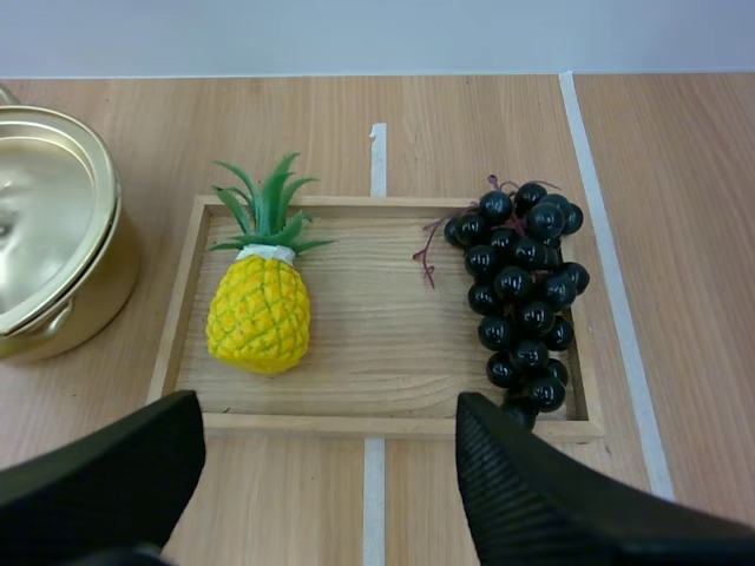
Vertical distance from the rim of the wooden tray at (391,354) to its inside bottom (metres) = 0.016
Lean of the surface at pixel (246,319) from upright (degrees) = 82
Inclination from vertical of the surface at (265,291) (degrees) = 70
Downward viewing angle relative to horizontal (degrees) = 64
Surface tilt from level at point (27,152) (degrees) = 4
